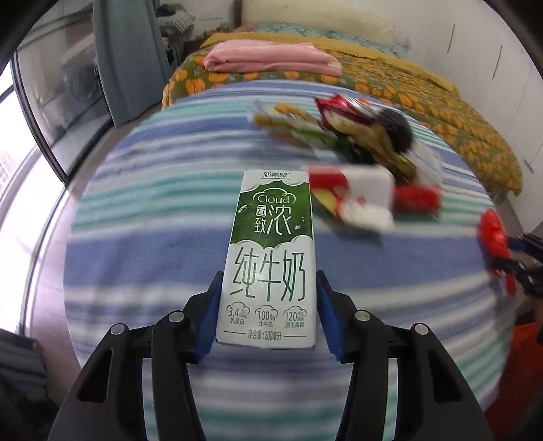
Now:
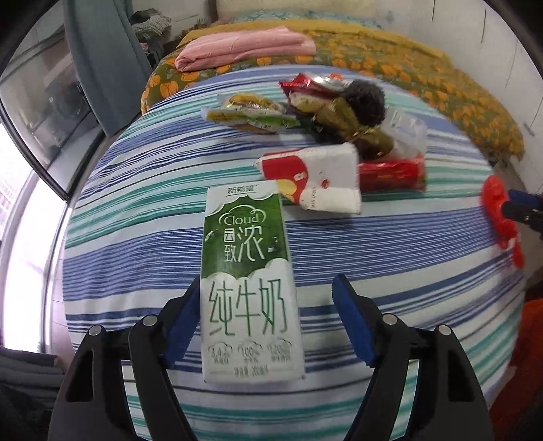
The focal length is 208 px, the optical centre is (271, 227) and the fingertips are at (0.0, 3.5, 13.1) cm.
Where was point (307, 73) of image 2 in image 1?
[342, 95]
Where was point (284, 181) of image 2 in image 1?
[326, 192]
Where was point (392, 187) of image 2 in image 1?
[414, 212]
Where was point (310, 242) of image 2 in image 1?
[343, 251]
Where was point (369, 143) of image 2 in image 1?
[399, 170]
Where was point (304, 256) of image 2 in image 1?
[337, 262]
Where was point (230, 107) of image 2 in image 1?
[277, 115]
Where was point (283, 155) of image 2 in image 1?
[328, 170]
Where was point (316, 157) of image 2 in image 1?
[357, 176]
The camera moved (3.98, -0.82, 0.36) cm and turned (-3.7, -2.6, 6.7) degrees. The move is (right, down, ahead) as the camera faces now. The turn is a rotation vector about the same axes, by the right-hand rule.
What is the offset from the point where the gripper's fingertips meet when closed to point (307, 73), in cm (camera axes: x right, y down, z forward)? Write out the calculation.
Match in image 1: (342, 95)
Lens distortion: too large to triangulate
Estimated depth ≈ 20.7 cm
Right of the camera ≈ 4.6 cm
Down from the camera ≈ -19.5 cm
From the fingertips = (right, down, depth) - fingertips = (4.6, -19.5, 20.7) - (0.0, 3.5, 13.1) = (4.6, -23.0, 7.6) cm
Between the fingers? no
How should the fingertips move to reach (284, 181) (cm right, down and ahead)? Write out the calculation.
Match in image 1: (326, 192)
Lens distortion: small
With the camera's turn undone = (326, 192) rotated by (3.7, 2.6, -6.7) degrees = (332, 171)
Disparity in x = 332 - 284 = 48 px
Pixels from centre = 332 - 271 = 61 px
Depth = (focal length * move right - pixels from centre * move ahead) / disparity = (208 * 3.98 - 61 * 0.36) / 48 = (827.84 - 21.96) / 48 = 805.88 / 48 = 16.8 cm
Right of the camera = (x - centre x) * depth / focal length = (284 - 271) * 16.8 / 208 = 1.1 cm
Down from the camera = (y - centre y) * depth / focal length = (181 - 227) * 16.8 / 208 = -3.7 cm
From the fingertips = (right, down, depth) - fingertips = (1.1, -3.7, 16.8) - (0.0, 3.5, 13.1) = (1.1, -7.2, 3.7) cm
Between the fingers? no
